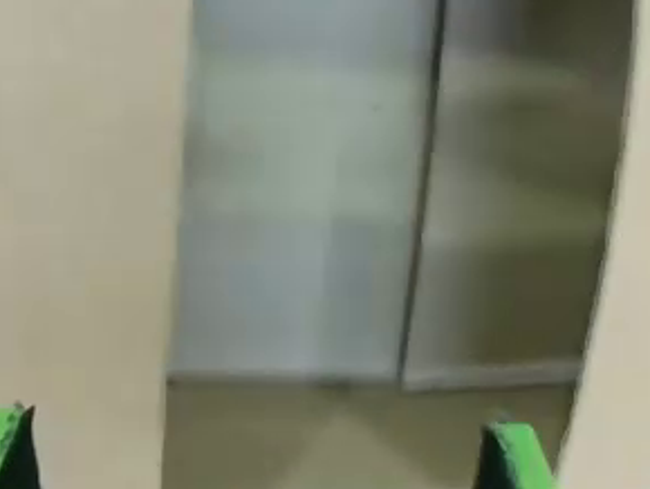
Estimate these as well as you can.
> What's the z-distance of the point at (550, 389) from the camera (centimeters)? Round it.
38
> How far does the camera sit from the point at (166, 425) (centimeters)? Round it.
31
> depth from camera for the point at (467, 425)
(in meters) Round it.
0.34
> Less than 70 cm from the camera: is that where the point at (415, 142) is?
Yes.
